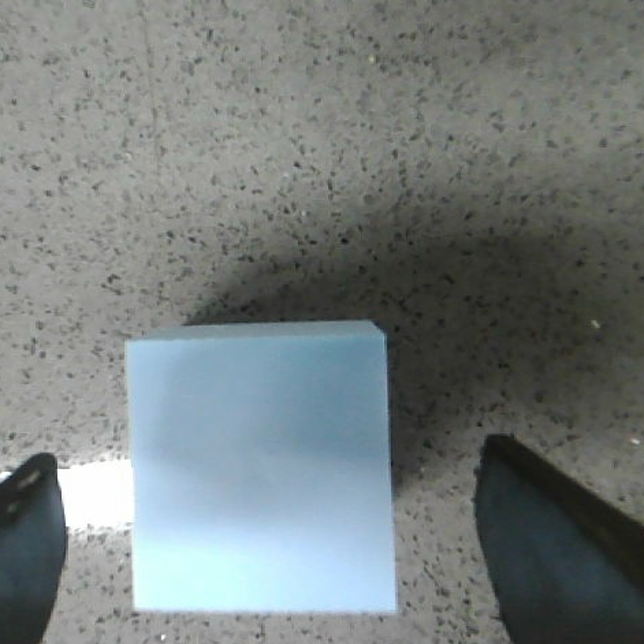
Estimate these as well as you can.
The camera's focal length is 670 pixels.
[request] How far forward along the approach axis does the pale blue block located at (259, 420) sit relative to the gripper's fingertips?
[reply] 3.7 cm.
